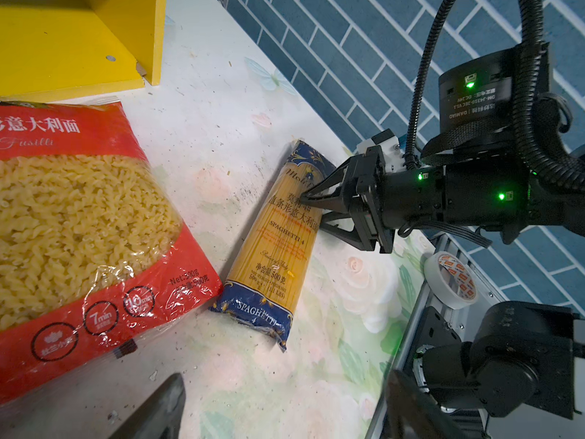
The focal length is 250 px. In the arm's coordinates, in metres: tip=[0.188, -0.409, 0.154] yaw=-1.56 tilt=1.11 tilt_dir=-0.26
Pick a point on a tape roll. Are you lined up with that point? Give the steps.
Tape roll: at (450, 278)
Going straight down, the gripper lands at: (195, 399)
Error right in the picture ≈ 0.389 m
Error up in the picture ≈ 0.168 m
Picture right, in the arm's axes = (cos(yaw), sin(yaw)) = (cos(-1.56), sin(-1.56)) = (0.011, -1.000)
Picture up, in the arm's axes = (-sin(yaw), cos(yaw)) = (1.000, 0.011)
Move = error right × picture right + error up × picture up = 0.389 × (0.011, -1.000) + 0.168 × (1.000, 0.011) = (0.172, -0.387) m
Goal = tip + move = (0.188, -0.409) + (0.172, -0.387) = (0.360, -0.796) m
Length of the move = √(0.172² + (-0.387)²) = 0.424 m
Lined up (within 0.02 m)? 0.424 ≥ 0.02, so no
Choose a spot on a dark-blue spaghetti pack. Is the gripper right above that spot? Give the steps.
Dark-blue spaghetti pack: at (276, 246)
Going straight down, the gripper lands at: (195, 399)
Error right in the picture ≈ 0.052 m
Error up in the picture ≈ 0.129 m
Picture right, in the arm's axes = (cos(yaw), sin(yaw)) = (cos(-1.56), sin(-1.56)) = (0.011, -1.000)
Picture up, in the arm's axes = (-sin(yaw), cos(yaw)) = (1.000, 0.011)
Move = error right × picture right + error up × picture up = 0.052 × (0.011, -1.000) + 0.129 × (1.000, 0.011) = (0.130, -0.051) m
Goal = tip + move = (0.188, -0.409) + (0.130, -0.051) = (0.318, -0.460) m
Length of the move = √(0.130² + (-0.051)²) = 0.140 m
Lined up (within 0.02 m)? 0.140 ≥ 0.02, so no
